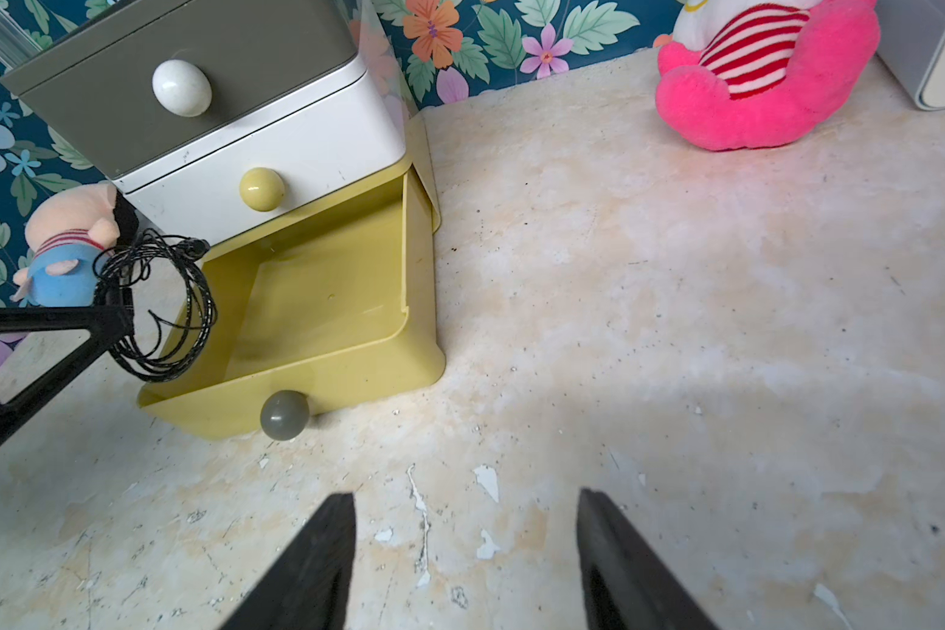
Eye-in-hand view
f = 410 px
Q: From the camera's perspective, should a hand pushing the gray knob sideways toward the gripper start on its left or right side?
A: left
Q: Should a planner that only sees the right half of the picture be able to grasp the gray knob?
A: no
